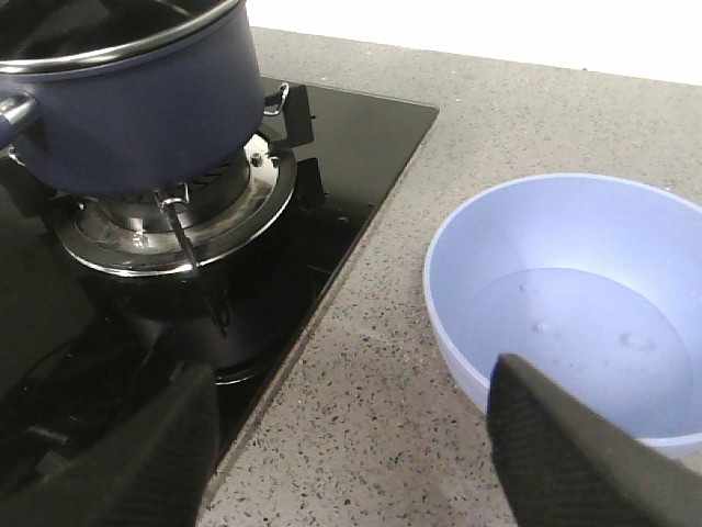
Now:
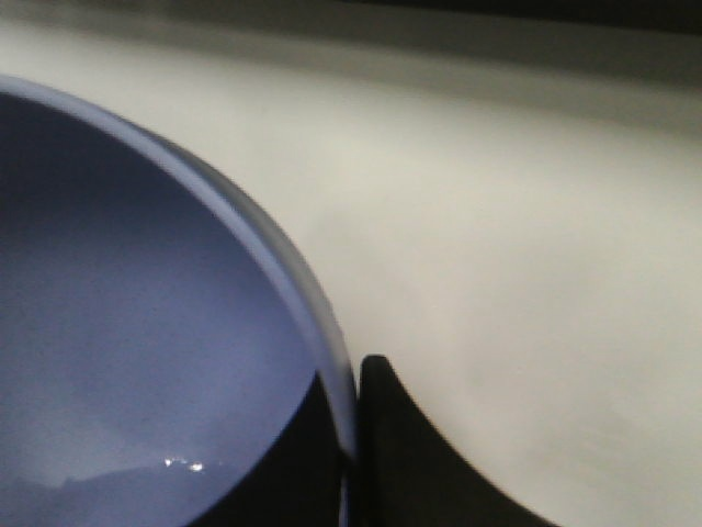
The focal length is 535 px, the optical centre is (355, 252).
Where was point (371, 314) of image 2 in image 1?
out of view
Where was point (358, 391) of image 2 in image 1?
on the gripper
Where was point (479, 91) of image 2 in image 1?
out of view
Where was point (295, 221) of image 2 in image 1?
out of view
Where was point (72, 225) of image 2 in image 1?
out of view
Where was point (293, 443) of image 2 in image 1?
on the gripper
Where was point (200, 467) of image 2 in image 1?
out of view
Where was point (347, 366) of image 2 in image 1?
on the gripper
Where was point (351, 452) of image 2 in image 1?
on the gripper
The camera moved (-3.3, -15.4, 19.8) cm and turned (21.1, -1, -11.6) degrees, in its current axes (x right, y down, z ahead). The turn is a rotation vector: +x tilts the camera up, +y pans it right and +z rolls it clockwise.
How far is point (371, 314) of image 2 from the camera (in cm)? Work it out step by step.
In image 1: out of view, so can't triangulate
Depth by eye ≈ 41.9 cm
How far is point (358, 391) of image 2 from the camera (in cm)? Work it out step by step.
In image 1: it moves with the camera, so can't triangulate
Depth by eye ≈ 10.5 cm
